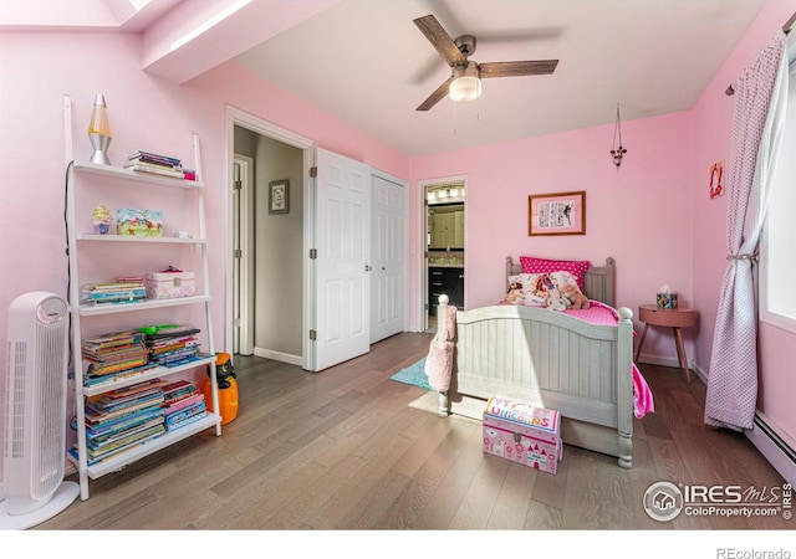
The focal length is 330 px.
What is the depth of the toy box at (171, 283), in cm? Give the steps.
Endpoints: (147, 286), (196, 285)
Physical size ≈ 27.9 cm
Size in the image = √((196 - 147)² + (286 - 285)²) = 49 px
Distance from the camera = focal length · physical size / size in the image = 330 · 27.9 / 49 = 187.9 cm
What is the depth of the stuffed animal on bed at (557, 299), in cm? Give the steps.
Endpoints: (555, 287), (555, 311)
Physical size ≈ 22.0 cm
Size in the image = 311 - 287 = 24 px
Distance from the camera = focal length · physical size / size in the image = 330 · 22.0 / 24 = 302.5 cm
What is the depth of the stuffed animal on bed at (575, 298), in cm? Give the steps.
Endpoints: (561, 289), (589, 307)
Physical size ≈ 31.8 cm
Size in the image = √((589 - 561)² + (307 - 289)²) = 33 px
Distance from the camera = focal length · physical size / size in the image = 330 · 31.8 / 33 = 318.0 cm
